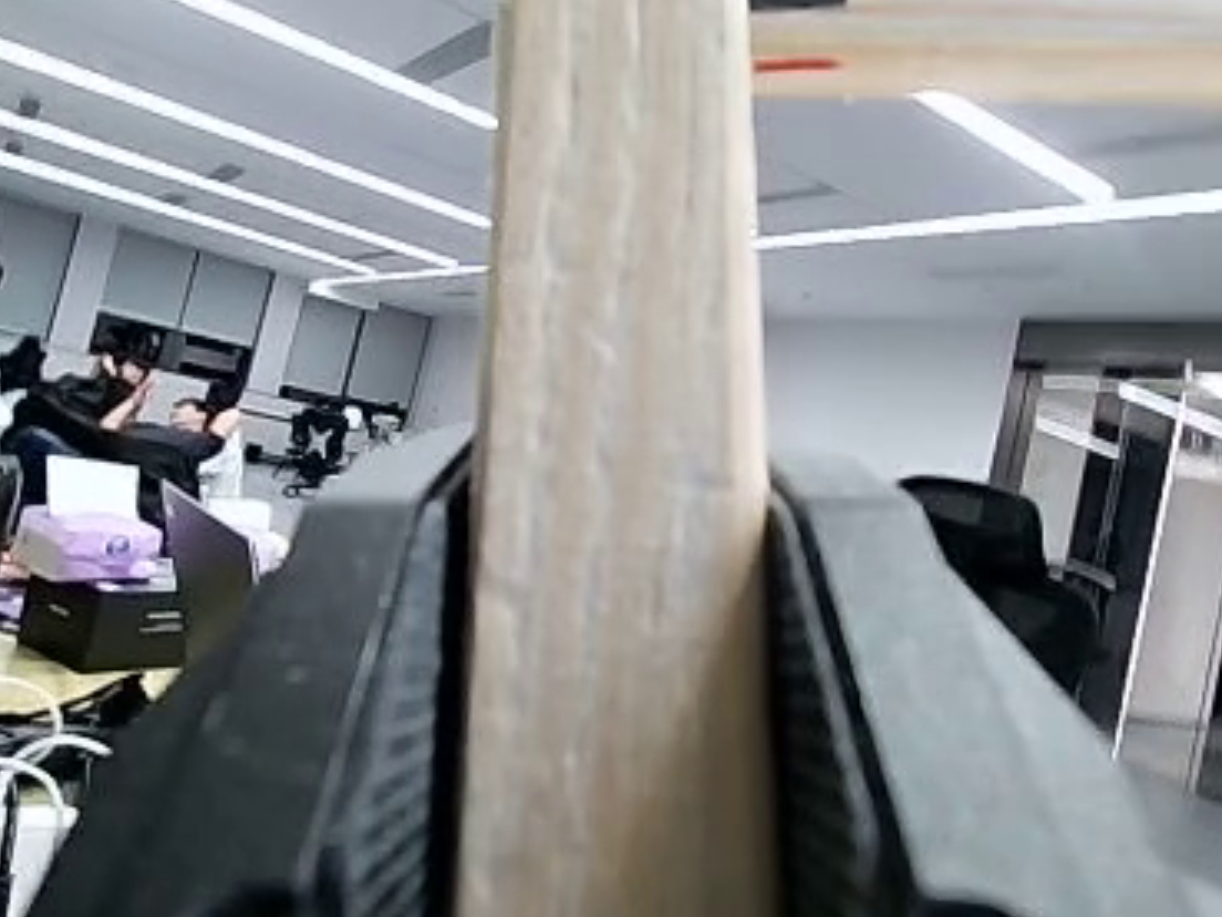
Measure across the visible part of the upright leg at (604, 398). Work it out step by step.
True span ~ 2.2 cm
Endpoints: (483, 398), (762, 398)
Apparent span = 762 - 483 = 279 px
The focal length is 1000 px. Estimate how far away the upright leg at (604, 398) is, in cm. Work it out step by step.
Depth = focal length * true span / apparent span = 1000 * 2.2 / 279 = 7.9 cm
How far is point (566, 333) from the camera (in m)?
0.082
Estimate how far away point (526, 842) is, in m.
0.072
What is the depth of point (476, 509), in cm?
7.8
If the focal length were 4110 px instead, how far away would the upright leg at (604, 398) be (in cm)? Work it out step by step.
Depth = focal length * true span / apparent span = 4110 * 2.2 / 279 = 32.4 cm
